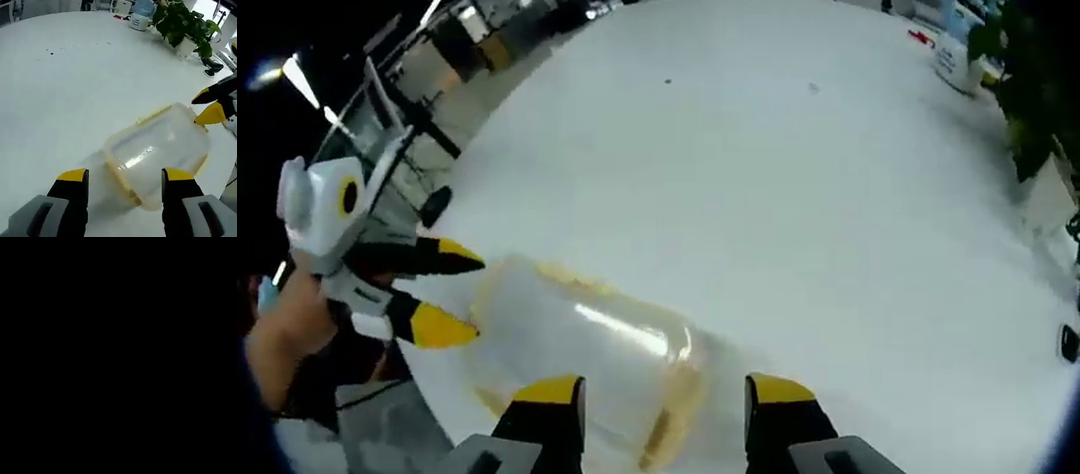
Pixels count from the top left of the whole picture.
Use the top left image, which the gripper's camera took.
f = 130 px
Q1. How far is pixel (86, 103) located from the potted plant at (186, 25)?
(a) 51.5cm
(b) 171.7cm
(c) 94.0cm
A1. a

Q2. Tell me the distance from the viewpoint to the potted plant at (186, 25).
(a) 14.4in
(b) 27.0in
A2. a

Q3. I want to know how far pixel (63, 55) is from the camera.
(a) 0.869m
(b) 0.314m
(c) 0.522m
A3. b

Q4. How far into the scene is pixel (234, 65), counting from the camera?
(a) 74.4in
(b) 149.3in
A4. a

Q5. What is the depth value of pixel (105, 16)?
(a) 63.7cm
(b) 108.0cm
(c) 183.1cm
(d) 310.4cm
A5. a

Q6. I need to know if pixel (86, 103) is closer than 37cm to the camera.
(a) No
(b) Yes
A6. b

